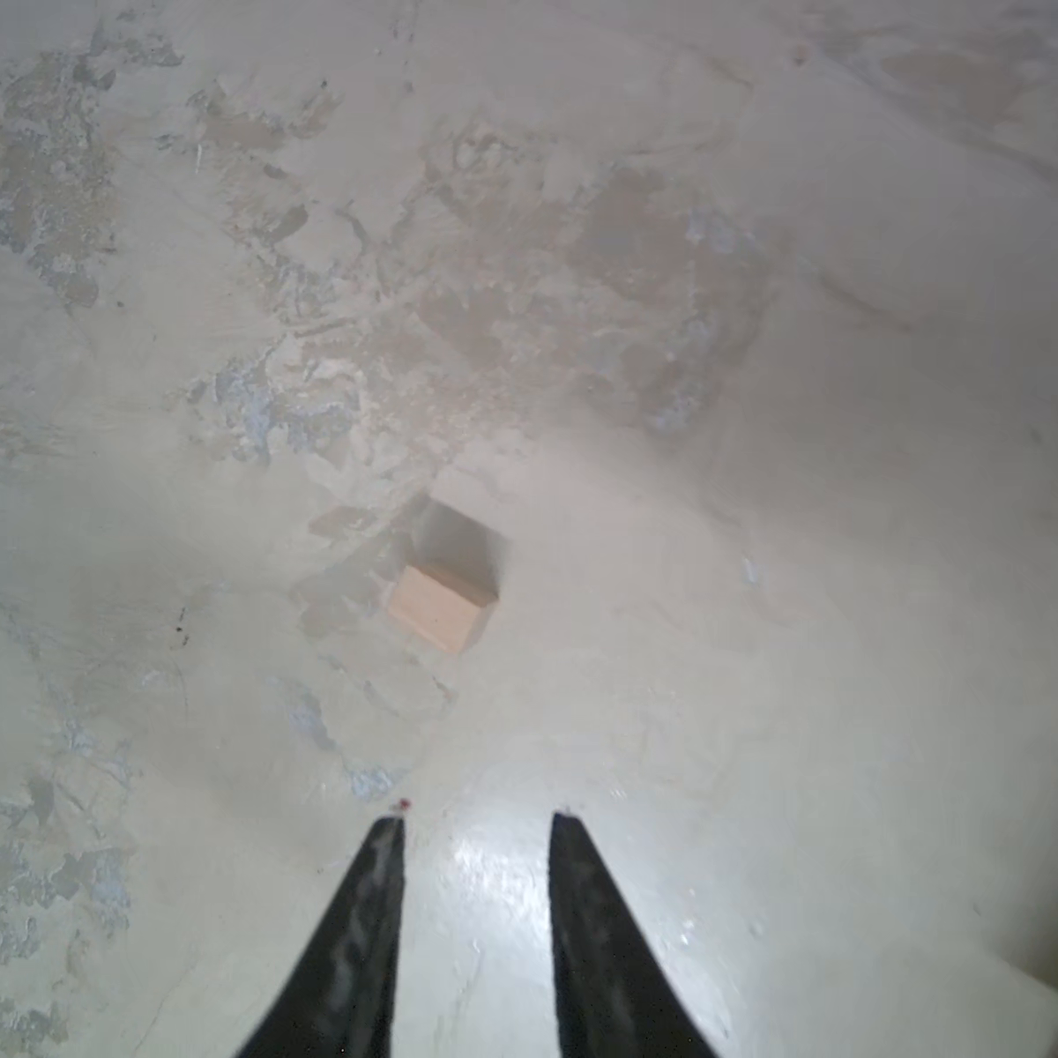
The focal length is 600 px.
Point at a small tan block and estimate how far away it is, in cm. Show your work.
Pixel: (436, 604)
Endpoints: (397, 584), (480, 628)
Apparent size = sqrt((480 - 397)**2 + (628 - 584)**2) = 94 px
Real size ~ 3.2 cm
Distance = focal length * real size / apparent size = 600 * 3.2 / 94 = 20.4 cm
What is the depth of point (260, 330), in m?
0.253
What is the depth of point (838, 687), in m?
0.198
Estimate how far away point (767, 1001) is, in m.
0.201
